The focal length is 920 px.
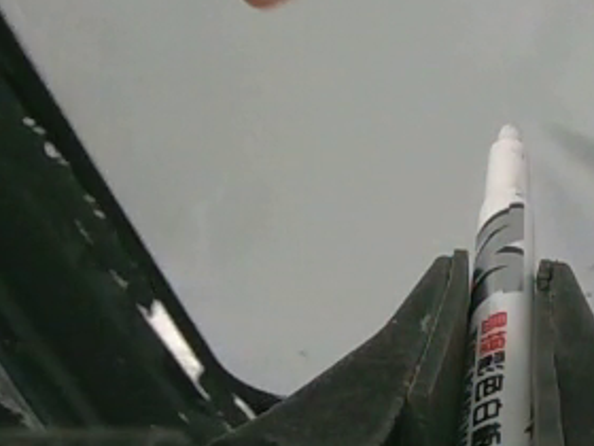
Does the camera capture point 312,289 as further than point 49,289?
No

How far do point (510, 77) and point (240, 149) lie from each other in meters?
0.069

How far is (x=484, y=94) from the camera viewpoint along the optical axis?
0.191m

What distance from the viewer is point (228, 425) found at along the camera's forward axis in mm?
321

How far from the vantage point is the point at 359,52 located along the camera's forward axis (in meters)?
0.196

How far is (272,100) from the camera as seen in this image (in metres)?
0.212

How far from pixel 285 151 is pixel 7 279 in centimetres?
16.9

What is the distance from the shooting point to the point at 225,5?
20.1 centimetres

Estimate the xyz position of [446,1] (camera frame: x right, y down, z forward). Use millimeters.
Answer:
(30, -45, 182)

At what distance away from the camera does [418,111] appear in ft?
0.655

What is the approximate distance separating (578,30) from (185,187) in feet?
0.351

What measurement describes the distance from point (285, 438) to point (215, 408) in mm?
247

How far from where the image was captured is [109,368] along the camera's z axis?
339 millimetres

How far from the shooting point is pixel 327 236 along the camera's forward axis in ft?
0.774

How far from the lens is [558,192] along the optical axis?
7.78 inches

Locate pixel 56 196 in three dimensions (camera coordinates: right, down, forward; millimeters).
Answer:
(-80, -10, 350)

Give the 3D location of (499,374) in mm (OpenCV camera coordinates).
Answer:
(25, 19, 115)

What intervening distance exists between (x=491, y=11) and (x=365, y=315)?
0.328ft

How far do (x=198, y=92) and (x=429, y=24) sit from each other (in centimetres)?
5.8
